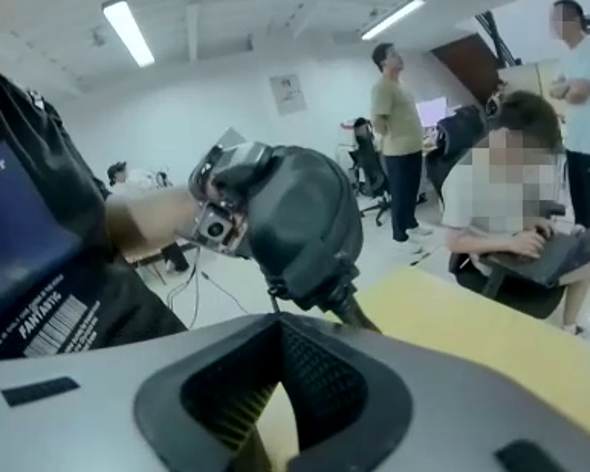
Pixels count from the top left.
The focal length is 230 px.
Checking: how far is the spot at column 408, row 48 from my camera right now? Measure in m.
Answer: 3.78 m.
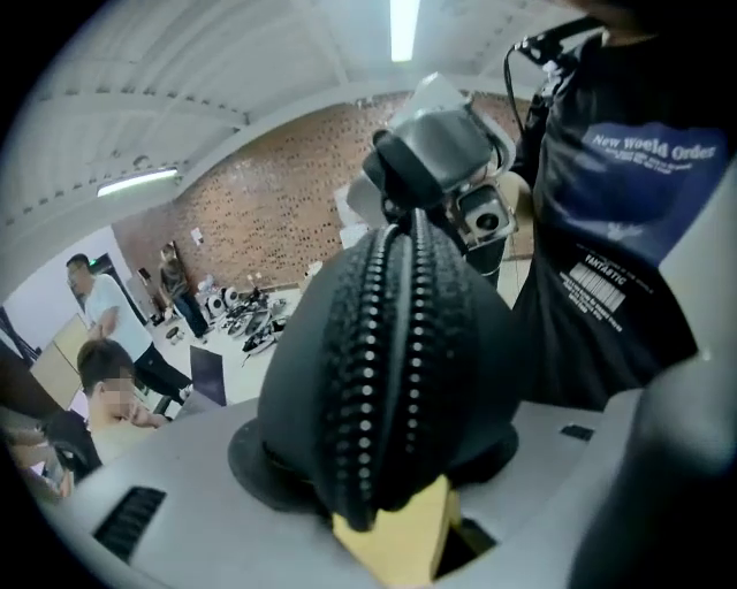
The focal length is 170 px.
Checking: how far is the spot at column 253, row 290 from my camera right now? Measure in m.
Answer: 2.95 m.
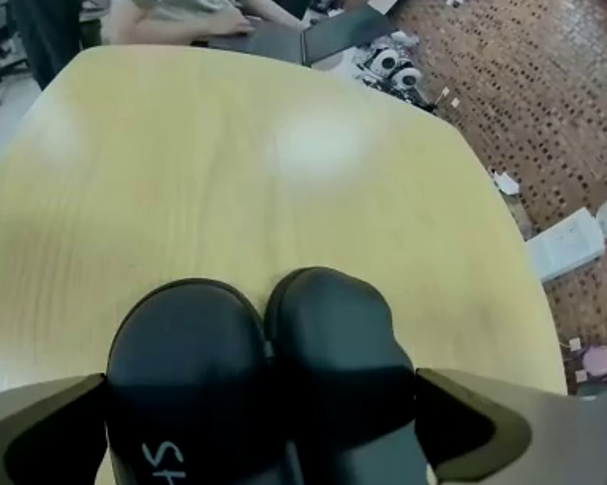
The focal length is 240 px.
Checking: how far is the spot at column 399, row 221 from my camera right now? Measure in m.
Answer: 0.19 m.
